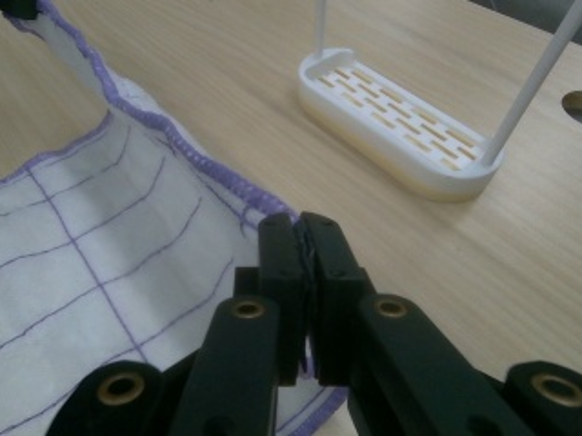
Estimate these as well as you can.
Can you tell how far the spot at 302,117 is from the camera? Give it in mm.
Roughly 318 millimeters.
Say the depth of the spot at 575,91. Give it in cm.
Roughly 34.8 centimeters.
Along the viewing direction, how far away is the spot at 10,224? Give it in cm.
Roughly 24.8 centimeters.
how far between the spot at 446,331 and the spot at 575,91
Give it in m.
Roughly 0.260 meters.
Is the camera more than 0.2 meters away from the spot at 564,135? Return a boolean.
True
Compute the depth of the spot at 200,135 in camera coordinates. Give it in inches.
Roughly 11.9 inches.
